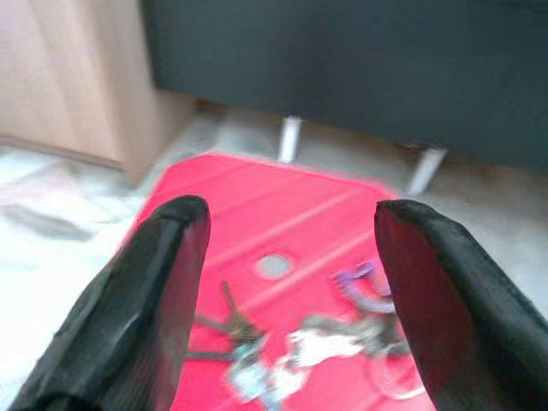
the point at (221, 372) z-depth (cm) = 23.5
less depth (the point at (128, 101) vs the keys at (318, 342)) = keys at (318, 342)
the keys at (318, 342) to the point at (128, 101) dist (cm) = 75.1
